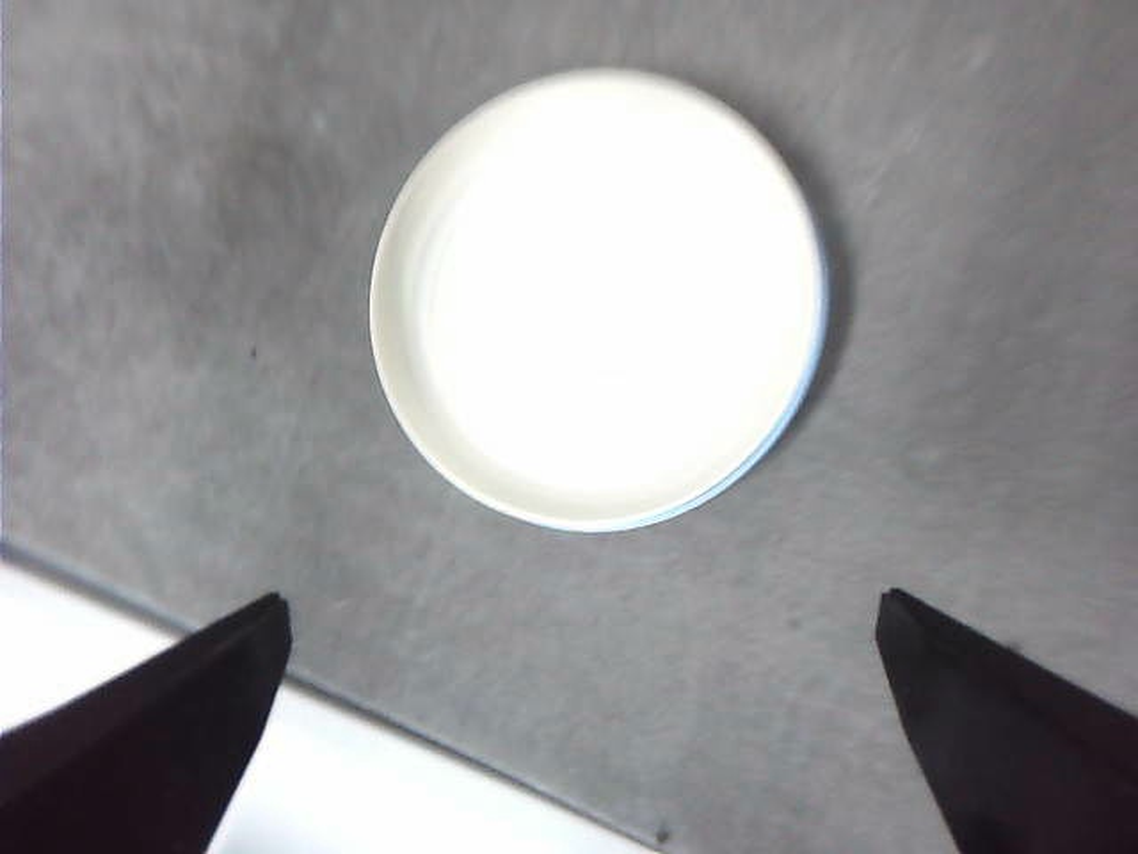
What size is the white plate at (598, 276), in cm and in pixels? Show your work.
Actual size ≈ 21.0 cm
Opposite edges: (598, 72), (598, 529)
Apparent size = 529 - 72 = 457 px
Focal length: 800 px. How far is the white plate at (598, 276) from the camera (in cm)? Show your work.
Distance = focal length * actual size / apparent size = 800 * 21.0 / 457 = 36.8 cm
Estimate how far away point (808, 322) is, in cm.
33.3
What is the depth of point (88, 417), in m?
0.473
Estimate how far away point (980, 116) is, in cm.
34.2
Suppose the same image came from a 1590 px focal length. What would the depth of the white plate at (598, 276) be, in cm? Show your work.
Distance = focal length * actual size / apparent size = 1590 * 21.0 / 457 = 73.1 cm
